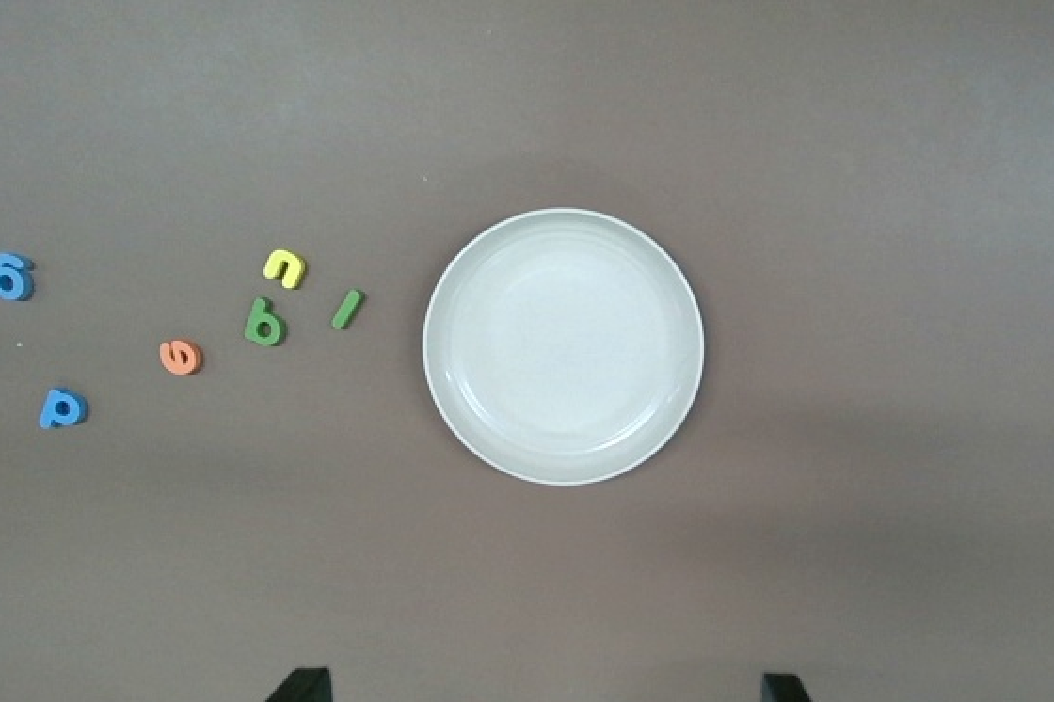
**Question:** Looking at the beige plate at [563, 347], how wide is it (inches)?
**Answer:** Roughly 7.9 inches.

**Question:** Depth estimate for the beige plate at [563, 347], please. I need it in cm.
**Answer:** Roughly 53.7 centimeters.

